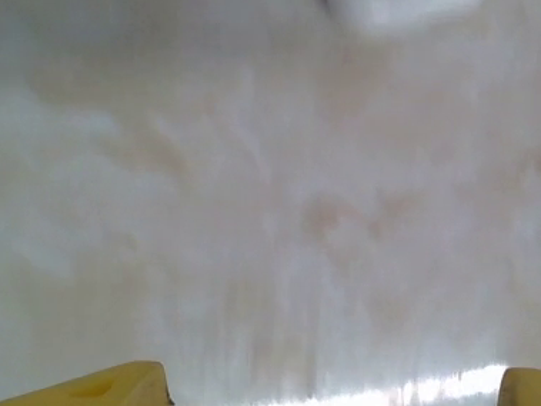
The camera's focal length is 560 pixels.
Question: From where this photo was taken, how far away is the spot at pixel (301, 255) (cm)? Leave out the unit.
Answer: 20.1

Question: What depth does the camera see the spot at pixel (349, 276) at (cm)? Leave out the unit.
Answer: 20.6

Question: What distance is the spot at pixel (197, 183) from the camera at (cm)? Leave out the unit.
Answer: 19.1

Question: Range to the spot at pixel (331, 99) (cm)? Leave out the unit.
Answer: 19.6

Question: Along the viewing direction, how far away is the spot at pixel (393, 110) (cm)? Leave out the unit.
Answer: 20.1

Question: What's the distance from my viewpoint to the spot at pixel (380, 388) (cm)? Leave out the unit.
Answer: 21.4

